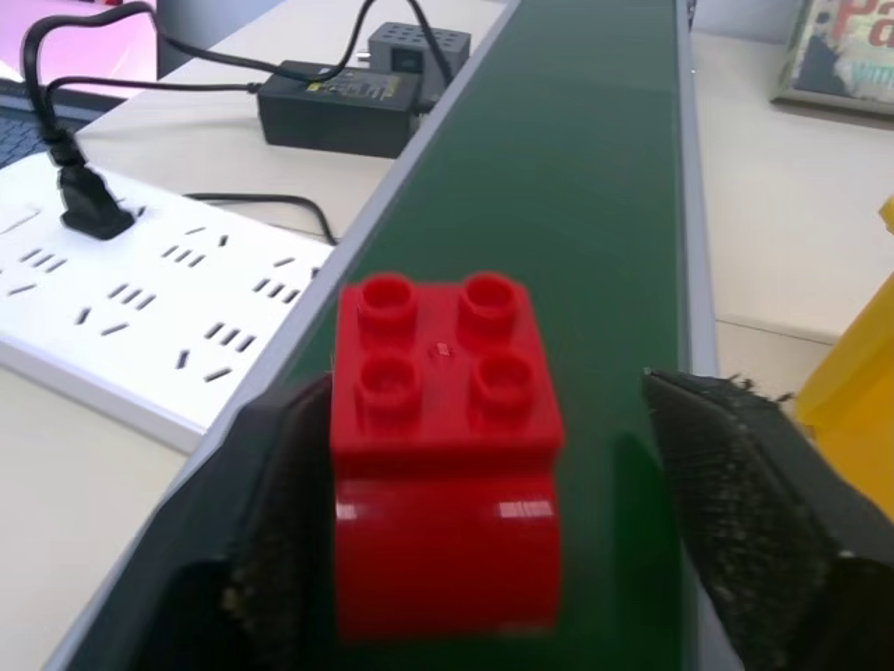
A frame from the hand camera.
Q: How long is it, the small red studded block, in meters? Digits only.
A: 0.055
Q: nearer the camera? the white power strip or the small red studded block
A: small red studded block
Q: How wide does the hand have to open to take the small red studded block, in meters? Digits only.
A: 0.031
